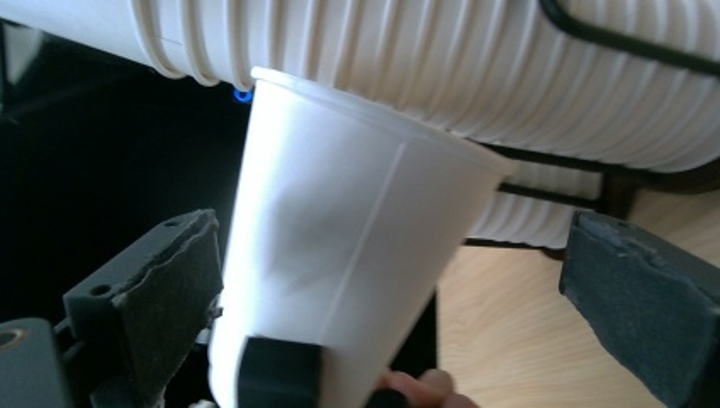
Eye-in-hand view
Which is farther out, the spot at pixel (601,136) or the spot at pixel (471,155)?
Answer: The spot at pixel (601,136).
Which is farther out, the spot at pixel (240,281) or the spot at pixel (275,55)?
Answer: The spot at pixel (275,55).
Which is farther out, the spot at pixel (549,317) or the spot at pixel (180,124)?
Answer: The spot at pixel (180,124).
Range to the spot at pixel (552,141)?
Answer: Approx. 18.2 centimeters.
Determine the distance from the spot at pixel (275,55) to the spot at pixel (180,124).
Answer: Approx. 146.7 centimeters.
